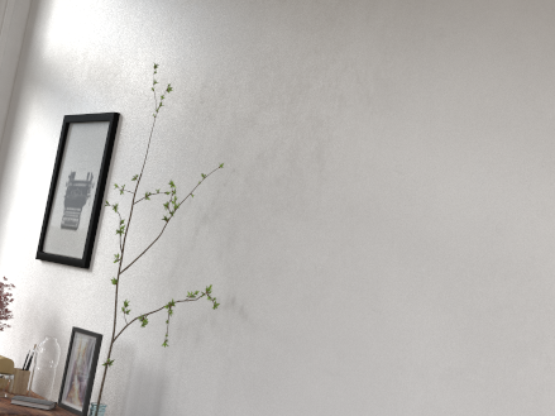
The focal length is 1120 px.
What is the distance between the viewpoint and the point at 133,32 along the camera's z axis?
589 cm

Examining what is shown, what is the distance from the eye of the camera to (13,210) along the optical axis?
6.76 m

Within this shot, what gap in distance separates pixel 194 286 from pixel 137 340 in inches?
19.9

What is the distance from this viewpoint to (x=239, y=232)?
15.4 ft

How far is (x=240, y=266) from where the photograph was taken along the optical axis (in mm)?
4629

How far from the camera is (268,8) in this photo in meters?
4.83

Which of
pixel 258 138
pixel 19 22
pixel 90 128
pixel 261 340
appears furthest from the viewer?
pixel 19 22

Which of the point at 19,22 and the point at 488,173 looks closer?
the point at 488,173

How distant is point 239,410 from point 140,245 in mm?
1215

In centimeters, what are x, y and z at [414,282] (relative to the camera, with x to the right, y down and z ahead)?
(46, 25, 375)

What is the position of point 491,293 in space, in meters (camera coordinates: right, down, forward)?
(0.66, 0.27, 3.45)

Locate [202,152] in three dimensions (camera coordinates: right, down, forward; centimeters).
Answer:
(-33, -25, 506)

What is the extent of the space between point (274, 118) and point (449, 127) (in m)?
1.07

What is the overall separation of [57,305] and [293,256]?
6.82ft

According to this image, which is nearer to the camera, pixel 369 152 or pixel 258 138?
pixel 369 152

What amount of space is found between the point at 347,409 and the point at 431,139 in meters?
0.98

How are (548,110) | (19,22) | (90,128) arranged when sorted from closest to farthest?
(548,110) → (90,128) → (19,22)

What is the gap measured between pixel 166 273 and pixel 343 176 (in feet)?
4.17

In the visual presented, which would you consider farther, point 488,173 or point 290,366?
point 290,366

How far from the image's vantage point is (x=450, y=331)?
356 centimetres

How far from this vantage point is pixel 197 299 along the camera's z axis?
4.62 meters

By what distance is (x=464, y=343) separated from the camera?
3.50 meters

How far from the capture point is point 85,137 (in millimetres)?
6100
